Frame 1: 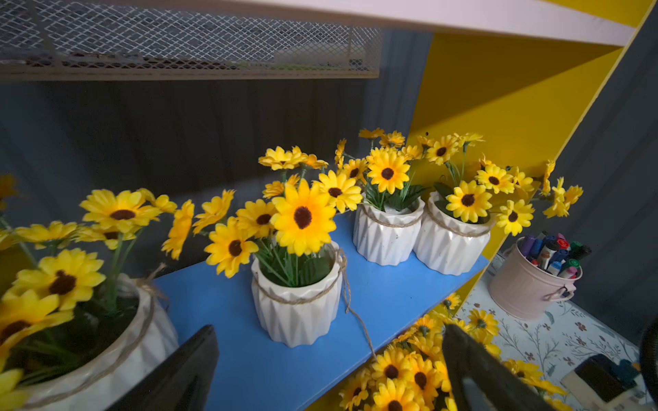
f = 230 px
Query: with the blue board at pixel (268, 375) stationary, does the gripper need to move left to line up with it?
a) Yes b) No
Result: a
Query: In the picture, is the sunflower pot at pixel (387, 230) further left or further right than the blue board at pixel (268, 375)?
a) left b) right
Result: b
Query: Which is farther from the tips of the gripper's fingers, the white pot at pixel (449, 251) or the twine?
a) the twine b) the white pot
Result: b
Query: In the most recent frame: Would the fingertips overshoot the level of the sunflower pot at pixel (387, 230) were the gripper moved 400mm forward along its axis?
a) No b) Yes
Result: b
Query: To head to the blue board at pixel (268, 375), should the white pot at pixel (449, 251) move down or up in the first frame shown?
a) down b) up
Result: a
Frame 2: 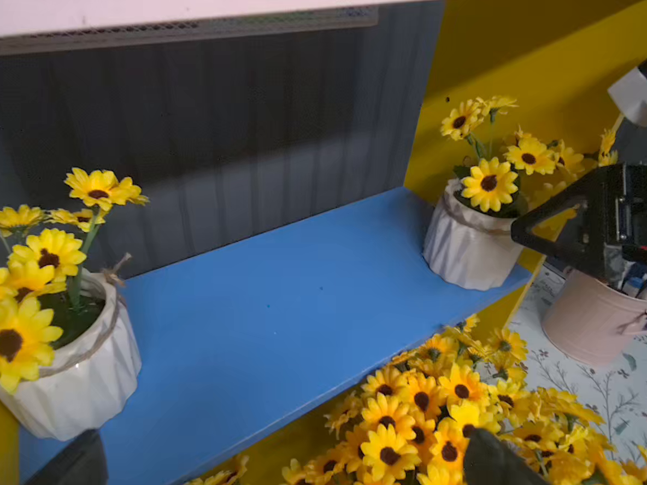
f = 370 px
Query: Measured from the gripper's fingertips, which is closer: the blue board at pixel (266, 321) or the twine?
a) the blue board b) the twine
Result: b
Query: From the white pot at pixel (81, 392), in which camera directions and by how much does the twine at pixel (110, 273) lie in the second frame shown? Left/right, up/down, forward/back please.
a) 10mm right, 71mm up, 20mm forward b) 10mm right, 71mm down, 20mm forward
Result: a
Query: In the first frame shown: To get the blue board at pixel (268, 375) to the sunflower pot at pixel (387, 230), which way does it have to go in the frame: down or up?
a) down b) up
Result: b
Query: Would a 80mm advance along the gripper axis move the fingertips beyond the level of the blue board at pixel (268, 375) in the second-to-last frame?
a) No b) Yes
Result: b
